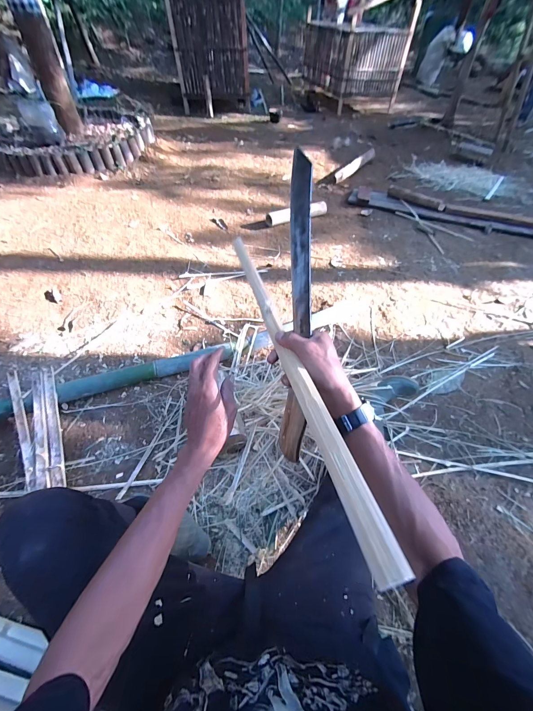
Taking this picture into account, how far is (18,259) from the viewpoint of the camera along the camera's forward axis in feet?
5.724

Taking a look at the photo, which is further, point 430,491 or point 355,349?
point 355,349

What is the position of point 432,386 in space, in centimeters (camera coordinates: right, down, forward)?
(68.1, 12.9, 117.9)

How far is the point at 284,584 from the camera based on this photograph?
483 millimetres

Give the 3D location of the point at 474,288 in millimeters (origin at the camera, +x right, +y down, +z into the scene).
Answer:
(1241, -395, 1727)

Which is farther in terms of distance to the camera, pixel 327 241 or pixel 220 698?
pixel 327 241

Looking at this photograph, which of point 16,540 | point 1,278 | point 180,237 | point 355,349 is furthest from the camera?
point 180,237

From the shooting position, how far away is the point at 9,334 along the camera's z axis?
1.345 m

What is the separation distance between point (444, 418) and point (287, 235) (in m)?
1.491

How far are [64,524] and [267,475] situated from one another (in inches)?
22.40

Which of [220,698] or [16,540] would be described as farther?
[16,540]

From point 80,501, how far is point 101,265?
5.301ft

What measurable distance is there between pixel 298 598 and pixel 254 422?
51.4cm

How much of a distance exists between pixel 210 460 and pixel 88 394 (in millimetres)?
865

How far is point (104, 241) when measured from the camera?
187.7 cm

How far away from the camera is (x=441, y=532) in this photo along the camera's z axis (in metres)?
0.300

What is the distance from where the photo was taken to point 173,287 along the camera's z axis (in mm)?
1612

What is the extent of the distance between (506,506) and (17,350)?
6.264ft

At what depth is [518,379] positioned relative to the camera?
4.025 ft

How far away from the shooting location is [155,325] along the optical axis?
142.4 centimetres

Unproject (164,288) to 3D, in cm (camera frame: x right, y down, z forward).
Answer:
(-54.9, -36.3, 160.5)

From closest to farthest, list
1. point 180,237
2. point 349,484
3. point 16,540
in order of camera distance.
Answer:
point 349,484
point 16,540
point 180,237

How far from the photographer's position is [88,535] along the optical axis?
1.376 feet
